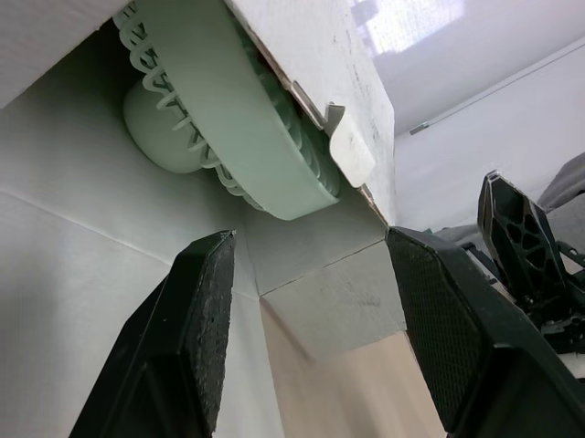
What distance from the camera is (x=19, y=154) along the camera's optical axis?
0.339 feet

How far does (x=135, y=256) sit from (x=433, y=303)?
10.1cm

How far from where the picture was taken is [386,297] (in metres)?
0.21

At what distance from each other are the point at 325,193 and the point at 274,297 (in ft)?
0.31

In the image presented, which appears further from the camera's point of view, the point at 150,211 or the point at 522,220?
the point at 522,220

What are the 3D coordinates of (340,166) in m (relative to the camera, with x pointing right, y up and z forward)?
(0.015, 0.017, 0.120)

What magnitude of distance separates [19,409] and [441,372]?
88mm

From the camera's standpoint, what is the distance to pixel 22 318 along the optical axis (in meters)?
0.08

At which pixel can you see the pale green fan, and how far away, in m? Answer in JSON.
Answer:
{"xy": [228, 137], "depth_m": 0.121}

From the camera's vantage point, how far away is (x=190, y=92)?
11.4 cm

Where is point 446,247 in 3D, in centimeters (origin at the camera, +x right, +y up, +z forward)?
(3.2, -0.6, 7.7)

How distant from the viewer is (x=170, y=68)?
0.369 ft

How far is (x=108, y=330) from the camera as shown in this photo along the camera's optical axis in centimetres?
10.3

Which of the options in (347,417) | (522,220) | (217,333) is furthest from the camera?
(347,417)

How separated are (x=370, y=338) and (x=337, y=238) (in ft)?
0.23

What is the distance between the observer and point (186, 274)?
2.95 inches

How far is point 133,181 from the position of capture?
0.481ft

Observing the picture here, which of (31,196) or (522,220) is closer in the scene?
(31,196)
